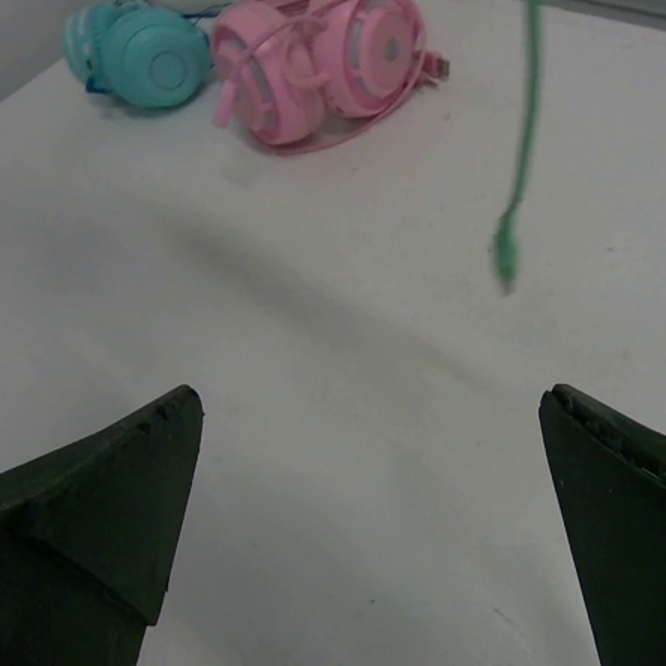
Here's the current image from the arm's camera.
A stop to keep the earcup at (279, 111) from being dragged toward the gripper should go on which side of the earcup, left or right, in the camera's view?
1. right
2. left
1.

Gripper's trailing side when heading for the earcup, camera view: right or left?
1. right
2. left
1.

